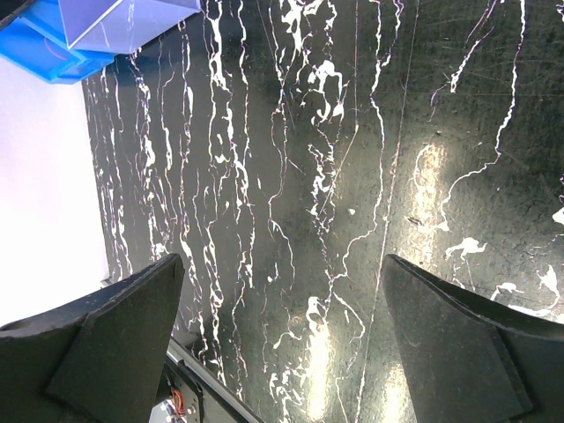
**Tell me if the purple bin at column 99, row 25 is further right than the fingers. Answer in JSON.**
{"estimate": false}

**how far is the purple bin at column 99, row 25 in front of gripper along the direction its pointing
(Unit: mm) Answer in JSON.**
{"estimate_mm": 272}

